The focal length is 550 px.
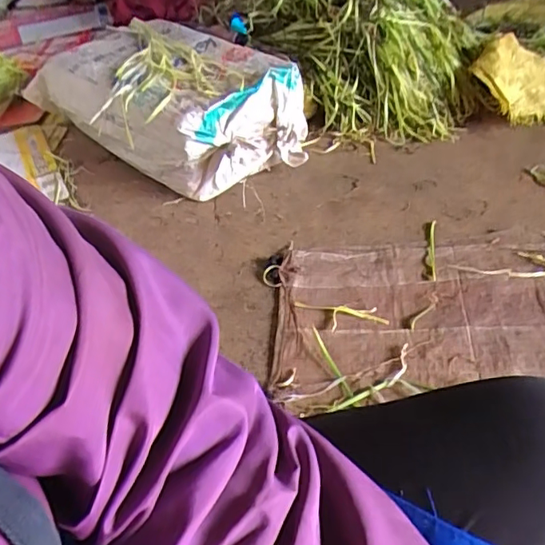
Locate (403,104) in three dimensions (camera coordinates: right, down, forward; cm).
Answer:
(31.4, -40.4, 132.0)

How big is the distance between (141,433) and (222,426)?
1.44 inches

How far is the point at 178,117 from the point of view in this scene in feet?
3.754

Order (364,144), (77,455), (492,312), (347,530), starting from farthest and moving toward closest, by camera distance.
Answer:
(364,144), (492,312), (347,530), (77,455)

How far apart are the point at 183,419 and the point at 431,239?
87.9cm

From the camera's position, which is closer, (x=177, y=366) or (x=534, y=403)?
(x=177, y=366)

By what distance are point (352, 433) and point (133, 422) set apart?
160 millimetres

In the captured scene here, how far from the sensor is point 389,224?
1123 millimetres

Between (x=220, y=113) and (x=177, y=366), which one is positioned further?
(x=220, y=113)

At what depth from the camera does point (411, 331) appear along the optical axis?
0.885m

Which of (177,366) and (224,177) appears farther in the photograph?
(224,177)

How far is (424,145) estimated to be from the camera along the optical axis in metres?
1.290

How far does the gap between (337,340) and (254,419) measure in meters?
0.618

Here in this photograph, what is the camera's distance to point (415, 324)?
89.9 centimetres

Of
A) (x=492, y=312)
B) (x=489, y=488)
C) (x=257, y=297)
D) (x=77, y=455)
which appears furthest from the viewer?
(x=257, y=297)

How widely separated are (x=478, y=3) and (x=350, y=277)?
3.908 feet

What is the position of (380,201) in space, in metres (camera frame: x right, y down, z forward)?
(0.230, -0.150, 1.166)

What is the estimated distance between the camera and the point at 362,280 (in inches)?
39.41

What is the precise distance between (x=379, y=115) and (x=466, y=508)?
1200 millimetres

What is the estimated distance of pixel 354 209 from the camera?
1151 mm

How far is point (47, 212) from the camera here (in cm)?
22.9

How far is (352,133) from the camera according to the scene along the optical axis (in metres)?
1.375

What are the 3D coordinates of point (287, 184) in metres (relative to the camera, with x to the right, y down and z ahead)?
(0.033, -0.200, 1.244)
